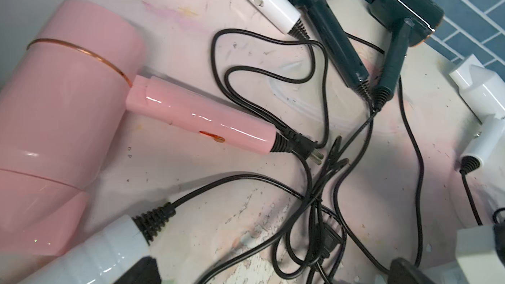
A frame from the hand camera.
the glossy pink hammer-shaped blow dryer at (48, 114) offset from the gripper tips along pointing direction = 7 cm
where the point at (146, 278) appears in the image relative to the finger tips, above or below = below
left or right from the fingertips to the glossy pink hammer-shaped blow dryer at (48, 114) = left
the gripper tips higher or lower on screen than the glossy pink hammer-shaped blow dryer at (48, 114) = lower
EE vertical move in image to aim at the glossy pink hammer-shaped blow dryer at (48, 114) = up
